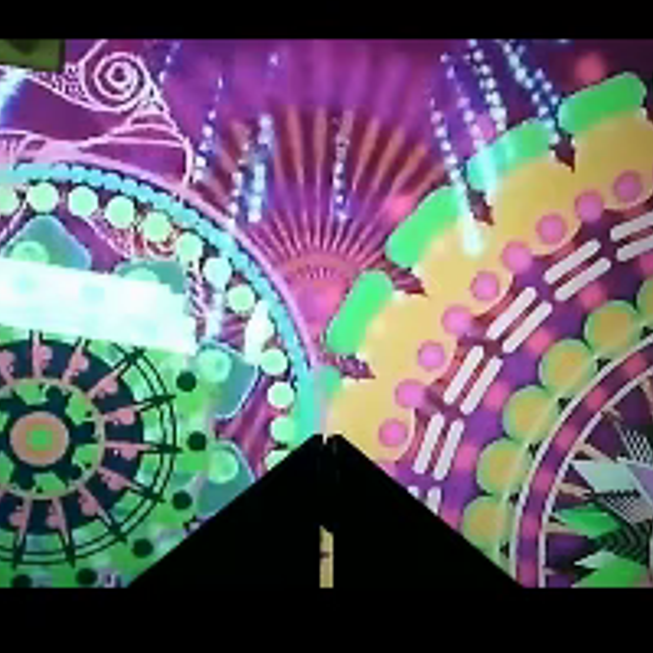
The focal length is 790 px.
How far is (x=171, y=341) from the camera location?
0.448 meters

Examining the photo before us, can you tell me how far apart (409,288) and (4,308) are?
0.754ft

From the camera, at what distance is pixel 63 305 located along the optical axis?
1.439 feet

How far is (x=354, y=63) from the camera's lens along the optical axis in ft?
1.429

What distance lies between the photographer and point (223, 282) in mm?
446

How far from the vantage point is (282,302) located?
17.78 inches

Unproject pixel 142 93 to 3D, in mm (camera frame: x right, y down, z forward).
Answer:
(-101, -127, 426)

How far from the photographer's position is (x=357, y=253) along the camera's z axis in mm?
452

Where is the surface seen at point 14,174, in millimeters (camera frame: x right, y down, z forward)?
(-170, -83, 424)

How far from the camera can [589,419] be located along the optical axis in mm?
483

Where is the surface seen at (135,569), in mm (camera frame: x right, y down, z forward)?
(-114, 146, 468)

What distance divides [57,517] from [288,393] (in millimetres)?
154

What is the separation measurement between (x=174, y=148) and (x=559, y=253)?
0.757 ft

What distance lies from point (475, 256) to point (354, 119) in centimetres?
10.6

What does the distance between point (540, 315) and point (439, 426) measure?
0.090 m

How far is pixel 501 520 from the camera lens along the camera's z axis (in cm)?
48.6

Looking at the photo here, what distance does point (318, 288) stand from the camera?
17.83 inches

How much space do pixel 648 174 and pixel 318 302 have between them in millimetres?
208
